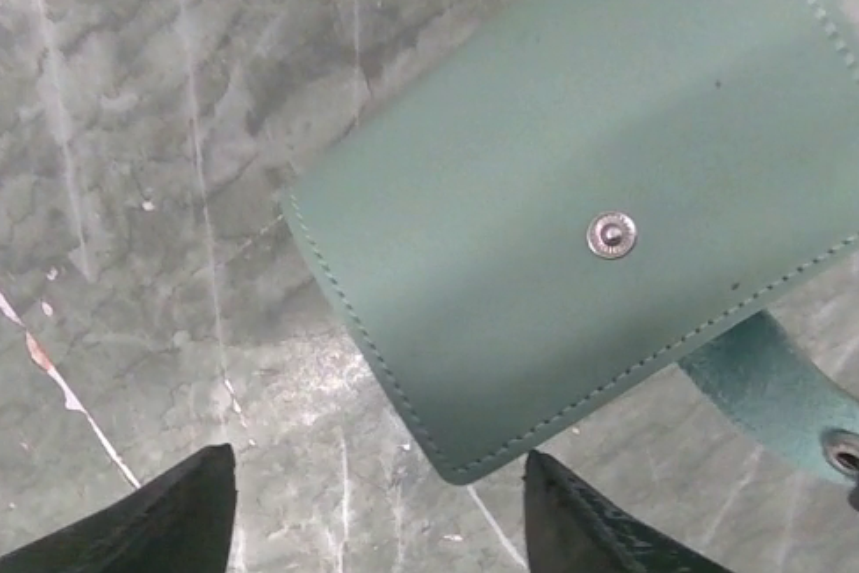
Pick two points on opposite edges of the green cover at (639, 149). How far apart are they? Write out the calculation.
Physical size ≈ 10.4 cm
Edges: (349, 328), (845, 24)
Size in pixels = sqrt((845 - 349)^2 + (328 - 24)^2) = 582 px
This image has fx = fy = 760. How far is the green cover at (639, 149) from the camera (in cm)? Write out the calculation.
Distance = focal length * physical size / size in pixels = 760 * 10.4 / 582 = 13.6 cm
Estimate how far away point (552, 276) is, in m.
0.14
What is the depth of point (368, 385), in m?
0.19
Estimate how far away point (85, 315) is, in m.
0.18
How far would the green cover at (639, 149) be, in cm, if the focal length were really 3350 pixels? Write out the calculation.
Distance = focal length * physical size / size in pixels = 3350 * 10.4 / 582 = 59.9 cm
